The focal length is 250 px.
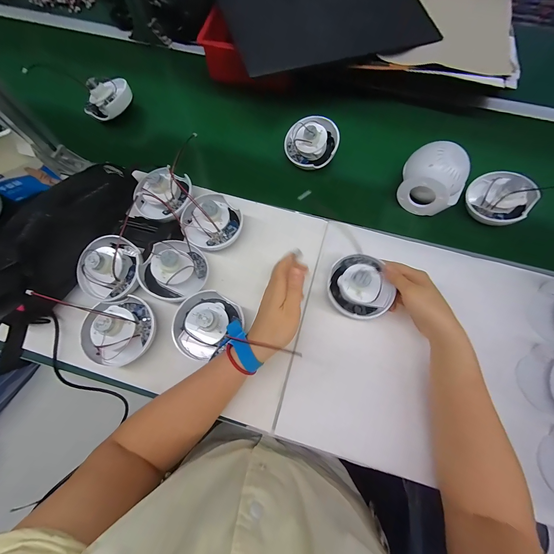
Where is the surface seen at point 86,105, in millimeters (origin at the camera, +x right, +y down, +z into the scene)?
(-406, -366, 539)

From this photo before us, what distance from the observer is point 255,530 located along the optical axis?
21.6cm

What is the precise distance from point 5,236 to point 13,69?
26.6 cm

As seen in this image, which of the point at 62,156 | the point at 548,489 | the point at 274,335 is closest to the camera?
the point at 274,335

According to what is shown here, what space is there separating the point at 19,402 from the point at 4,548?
611mm

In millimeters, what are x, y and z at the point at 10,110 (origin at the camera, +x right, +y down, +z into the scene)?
(-432, -269, 409)

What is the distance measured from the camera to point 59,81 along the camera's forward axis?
48.1cm

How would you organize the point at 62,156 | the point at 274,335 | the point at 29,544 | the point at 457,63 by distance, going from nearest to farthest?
the point at 29,544
the point at 274,335
the point at 62,156
the point at 457,63

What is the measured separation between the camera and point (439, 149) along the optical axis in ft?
1.455

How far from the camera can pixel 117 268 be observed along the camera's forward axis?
15.74 inches

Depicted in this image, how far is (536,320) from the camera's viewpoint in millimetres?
428

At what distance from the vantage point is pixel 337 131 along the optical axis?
512 mm

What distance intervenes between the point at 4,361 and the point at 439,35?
1084 mm

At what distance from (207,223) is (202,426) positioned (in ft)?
1.013

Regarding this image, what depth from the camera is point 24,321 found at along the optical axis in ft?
1.327

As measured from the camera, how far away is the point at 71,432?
2.147 ft

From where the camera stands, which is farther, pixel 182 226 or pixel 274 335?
pixel 182 226

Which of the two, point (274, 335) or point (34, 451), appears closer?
point (274, 335)

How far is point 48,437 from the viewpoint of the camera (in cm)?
62.9

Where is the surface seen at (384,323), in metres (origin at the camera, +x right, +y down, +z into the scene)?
(0.184, 0.079, 0.430)

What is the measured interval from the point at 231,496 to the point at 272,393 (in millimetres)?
161

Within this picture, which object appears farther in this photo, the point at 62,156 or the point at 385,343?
the point at 62,156

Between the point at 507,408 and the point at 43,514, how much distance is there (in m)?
0.622
